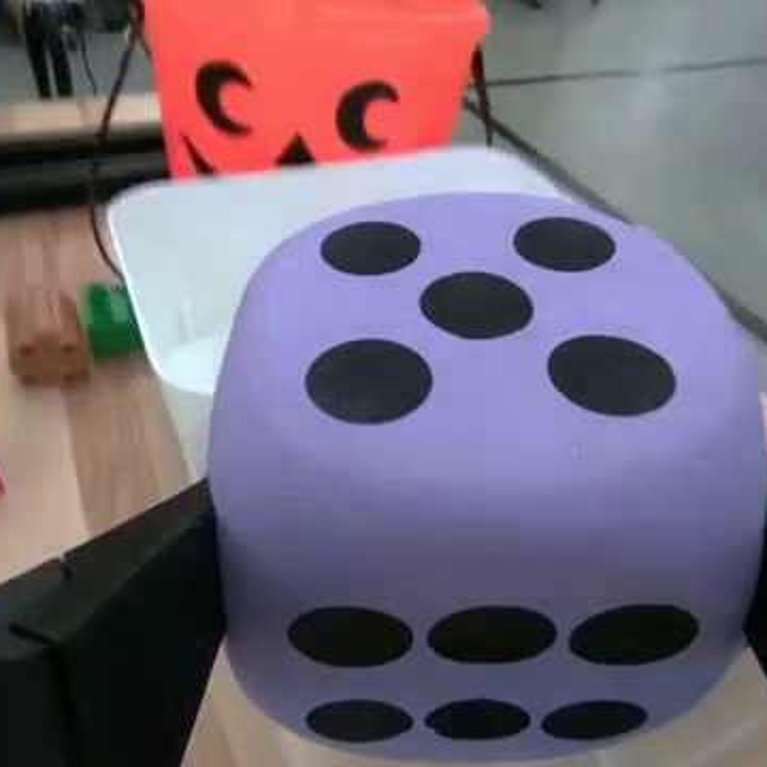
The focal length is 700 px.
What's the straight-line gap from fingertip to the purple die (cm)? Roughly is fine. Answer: 3 centimeters
